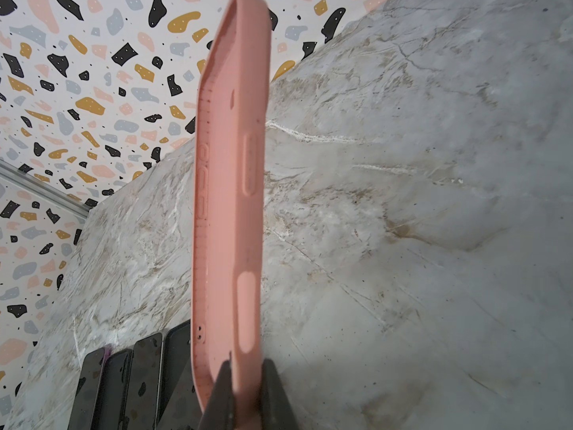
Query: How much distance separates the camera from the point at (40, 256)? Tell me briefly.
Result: The point at (40, 256) sits about 682 mm away.
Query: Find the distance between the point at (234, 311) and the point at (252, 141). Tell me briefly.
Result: Best guess: 47 mm.
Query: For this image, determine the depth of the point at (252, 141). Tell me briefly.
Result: Estimated at 79 mm.
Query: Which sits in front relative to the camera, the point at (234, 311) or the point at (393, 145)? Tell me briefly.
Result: The point at (234, 311), by the look of it.
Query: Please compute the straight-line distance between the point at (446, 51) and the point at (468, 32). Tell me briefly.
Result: ~27 mm
